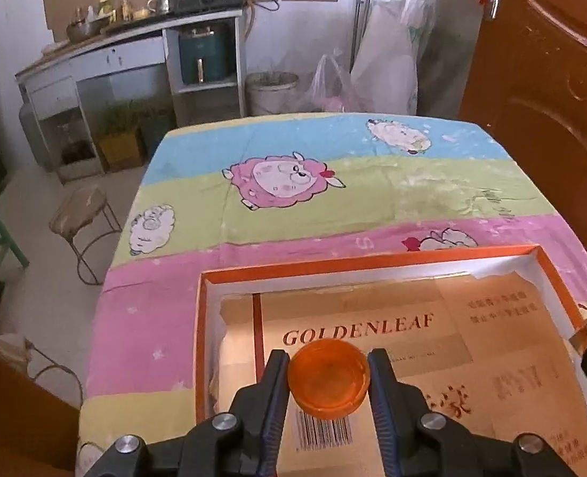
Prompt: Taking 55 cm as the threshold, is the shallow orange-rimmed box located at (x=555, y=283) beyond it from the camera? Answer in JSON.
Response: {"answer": false}

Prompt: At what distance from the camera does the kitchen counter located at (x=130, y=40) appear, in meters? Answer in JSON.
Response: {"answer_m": 1.143}

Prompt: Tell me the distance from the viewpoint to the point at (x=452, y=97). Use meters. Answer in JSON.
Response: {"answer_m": 1.250}

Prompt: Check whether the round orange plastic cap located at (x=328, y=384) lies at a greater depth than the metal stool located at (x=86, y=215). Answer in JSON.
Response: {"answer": false}

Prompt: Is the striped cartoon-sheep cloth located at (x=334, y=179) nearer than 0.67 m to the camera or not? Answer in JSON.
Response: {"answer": true}

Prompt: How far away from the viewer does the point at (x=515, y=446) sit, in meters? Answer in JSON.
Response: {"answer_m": 0.055}

